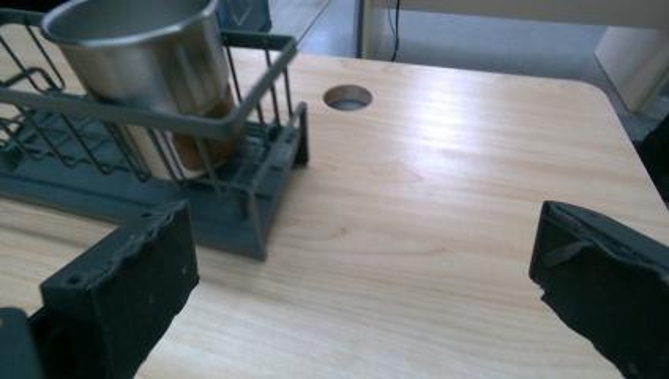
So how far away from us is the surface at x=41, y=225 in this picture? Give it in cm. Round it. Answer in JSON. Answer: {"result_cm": 24}
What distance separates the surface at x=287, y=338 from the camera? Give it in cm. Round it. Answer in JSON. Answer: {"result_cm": 18}
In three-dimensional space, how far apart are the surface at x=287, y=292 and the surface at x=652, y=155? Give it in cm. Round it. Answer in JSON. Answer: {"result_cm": 142}
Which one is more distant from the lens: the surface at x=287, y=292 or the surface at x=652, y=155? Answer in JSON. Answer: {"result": "surface at x=652, y=155"}
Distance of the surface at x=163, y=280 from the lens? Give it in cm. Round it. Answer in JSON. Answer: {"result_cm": 7}
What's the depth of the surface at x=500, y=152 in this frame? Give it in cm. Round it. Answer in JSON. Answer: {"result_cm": 28}
